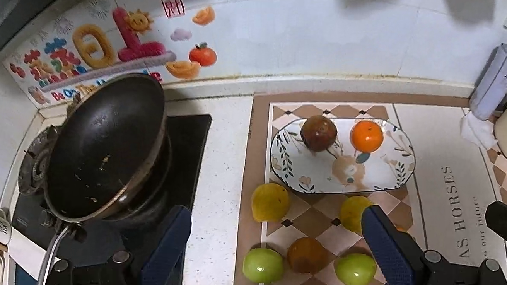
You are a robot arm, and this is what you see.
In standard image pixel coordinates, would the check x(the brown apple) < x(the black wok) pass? no
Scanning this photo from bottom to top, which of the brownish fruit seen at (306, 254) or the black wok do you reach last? the black wok
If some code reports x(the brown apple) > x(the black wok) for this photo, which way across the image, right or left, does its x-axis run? right
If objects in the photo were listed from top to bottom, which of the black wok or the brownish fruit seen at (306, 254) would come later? the brownish fruit
